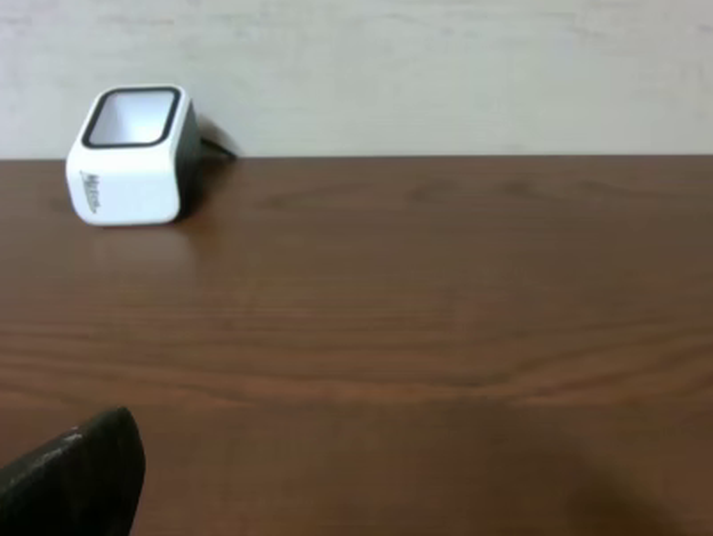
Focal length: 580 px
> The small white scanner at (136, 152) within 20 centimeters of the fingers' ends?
no
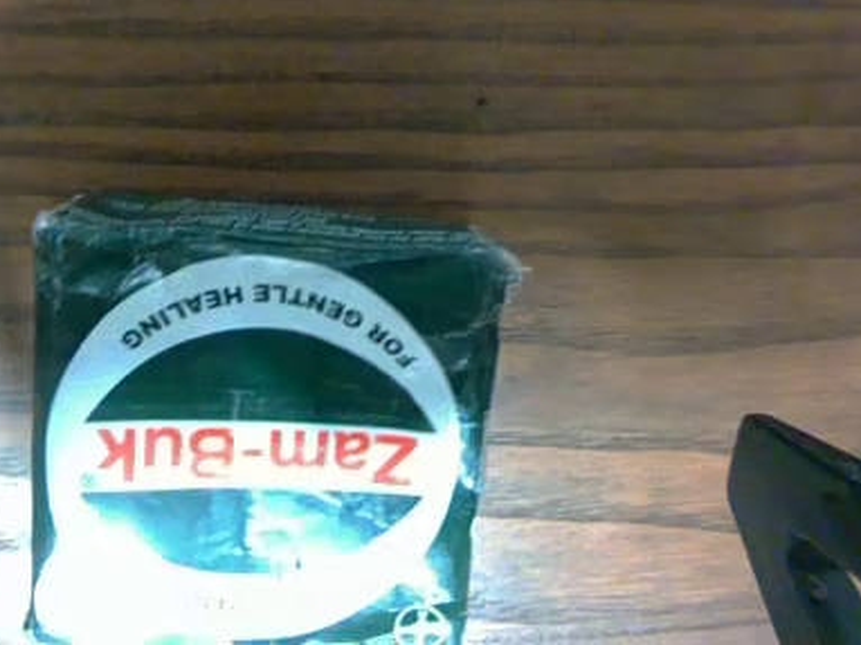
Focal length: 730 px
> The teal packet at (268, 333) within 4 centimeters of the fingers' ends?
yes
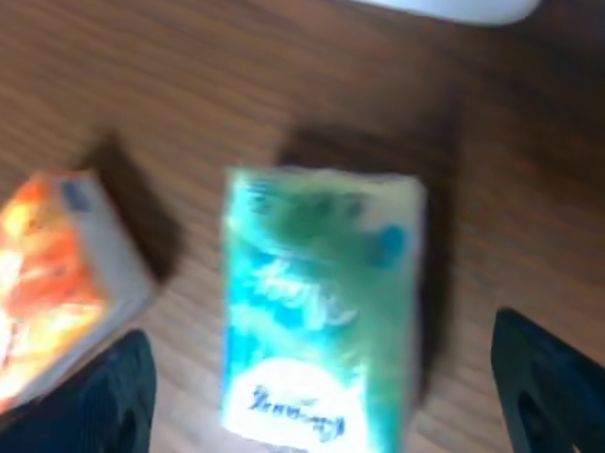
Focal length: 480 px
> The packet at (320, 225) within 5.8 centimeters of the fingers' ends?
yes
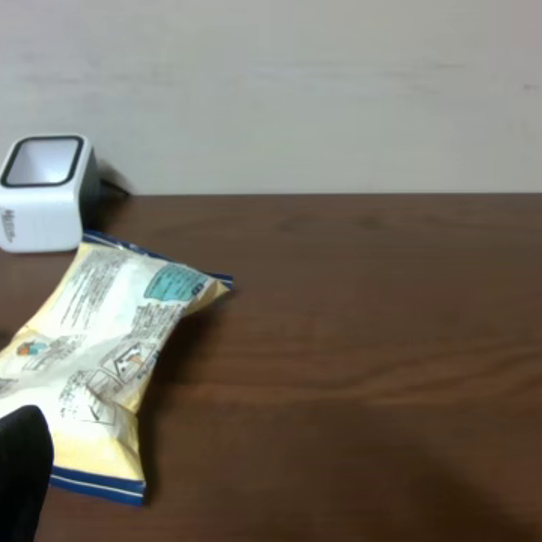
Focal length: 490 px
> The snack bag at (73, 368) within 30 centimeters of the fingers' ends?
yes
